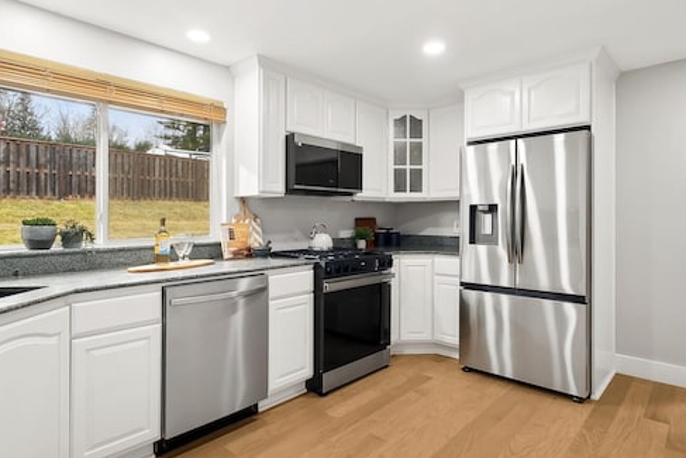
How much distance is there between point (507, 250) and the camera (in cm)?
305

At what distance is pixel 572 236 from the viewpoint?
2.77m

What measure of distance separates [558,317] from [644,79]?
6.44ft

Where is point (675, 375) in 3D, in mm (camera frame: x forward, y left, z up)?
(2984, -2452, -1077)

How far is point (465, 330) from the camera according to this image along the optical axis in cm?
336

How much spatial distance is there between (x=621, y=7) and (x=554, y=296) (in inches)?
72.0

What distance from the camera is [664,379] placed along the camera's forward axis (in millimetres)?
3035

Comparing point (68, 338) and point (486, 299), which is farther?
point (486, 299)

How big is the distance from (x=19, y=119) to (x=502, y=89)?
3.19 m

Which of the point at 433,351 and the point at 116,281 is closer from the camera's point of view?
the point at 116,281

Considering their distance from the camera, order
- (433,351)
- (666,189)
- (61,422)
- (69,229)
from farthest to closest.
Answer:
(433,351) > (666,189) > (69,229) > (61,422)

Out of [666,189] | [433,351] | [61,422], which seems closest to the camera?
[61,422]

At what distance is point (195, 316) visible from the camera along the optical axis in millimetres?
2340

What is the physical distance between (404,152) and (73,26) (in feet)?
9.19

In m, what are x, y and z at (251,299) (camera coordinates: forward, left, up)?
(2.60, 0.55, -0.43)

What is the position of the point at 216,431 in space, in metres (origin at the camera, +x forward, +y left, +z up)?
(2.54, 0.74, -1.19)

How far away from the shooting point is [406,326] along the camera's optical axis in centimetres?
377

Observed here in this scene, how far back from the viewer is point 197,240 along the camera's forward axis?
316cm

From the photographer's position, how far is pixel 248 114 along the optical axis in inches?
124

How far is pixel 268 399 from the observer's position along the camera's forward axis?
2840mm

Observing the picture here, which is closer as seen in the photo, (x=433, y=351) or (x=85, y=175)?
(x=85, y=175)

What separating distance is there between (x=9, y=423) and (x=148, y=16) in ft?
6.94

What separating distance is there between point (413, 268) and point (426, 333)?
1.96ft
